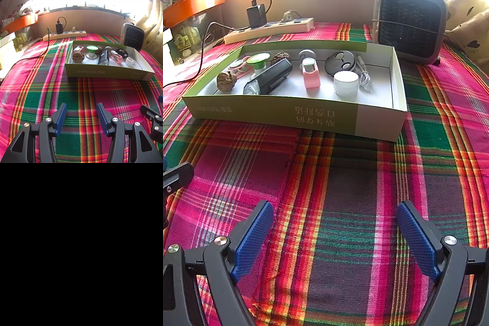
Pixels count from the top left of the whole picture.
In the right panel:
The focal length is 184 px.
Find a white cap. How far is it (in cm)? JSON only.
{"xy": [346, 83], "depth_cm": 18.1}
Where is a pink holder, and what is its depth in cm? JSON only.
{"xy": [311, 75], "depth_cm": 18.9}
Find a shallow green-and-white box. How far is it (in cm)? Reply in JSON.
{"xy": [290, 112], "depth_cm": 15.0}
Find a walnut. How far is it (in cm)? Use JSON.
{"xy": [227, 81], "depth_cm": 19.5}
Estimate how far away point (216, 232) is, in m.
0.107
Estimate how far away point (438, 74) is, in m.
0.243
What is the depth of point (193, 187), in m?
0.128
